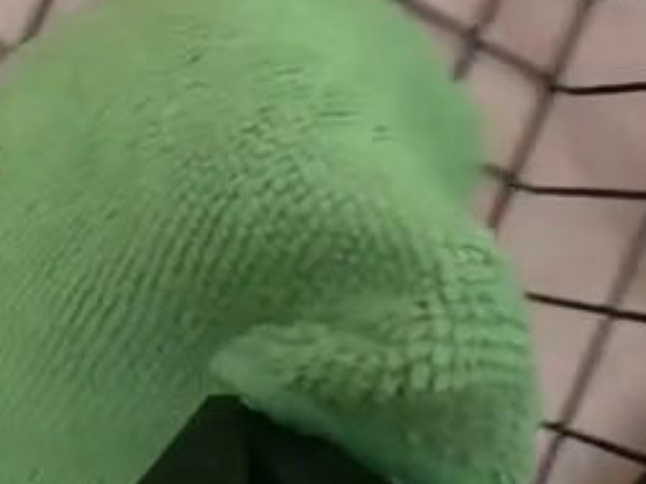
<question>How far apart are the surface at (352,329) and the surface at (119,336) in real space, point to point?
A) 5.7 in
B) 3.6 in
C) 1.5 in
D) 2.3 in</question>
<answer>C</answer>
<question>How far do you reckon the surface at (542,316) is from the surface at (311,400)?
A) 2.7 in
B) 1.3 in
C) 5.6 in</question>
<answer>C</answer>
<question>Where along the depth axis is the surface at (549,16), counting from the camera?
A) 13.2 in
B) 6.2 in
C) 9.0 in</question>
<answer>C</answer>
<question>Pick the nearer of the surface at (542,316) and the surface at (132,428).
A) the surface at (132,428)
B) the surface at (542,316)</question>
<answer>A</answer>
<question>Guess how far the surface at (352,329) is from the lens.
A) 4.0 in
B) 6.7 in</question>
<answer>A</answer>
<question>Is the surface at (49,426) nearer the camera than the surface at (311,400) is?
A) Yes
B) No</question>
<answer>B</answer>
